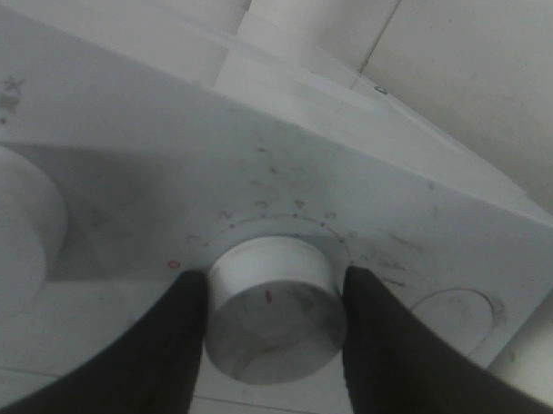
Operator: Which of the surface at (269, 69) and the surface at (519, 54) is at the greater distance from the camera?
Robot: surface at (519, 54)
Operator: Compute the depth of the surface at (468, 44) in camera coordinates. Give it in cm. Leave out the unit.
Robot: 25.9
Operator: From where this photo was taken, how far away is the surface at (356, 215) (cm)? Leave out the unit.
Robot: 12.3
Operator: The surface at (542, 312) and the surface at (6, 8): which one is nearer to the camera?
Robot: surface at (6, 8)
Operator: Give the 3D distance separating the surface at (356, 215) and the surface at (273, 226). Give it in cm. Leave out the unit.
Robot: 2.3
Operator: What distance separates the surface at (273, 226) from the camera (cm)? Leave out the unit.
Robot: 11.9
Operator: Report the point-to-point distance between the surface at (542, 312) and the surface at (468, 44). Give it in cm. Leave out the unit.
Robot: 15.8
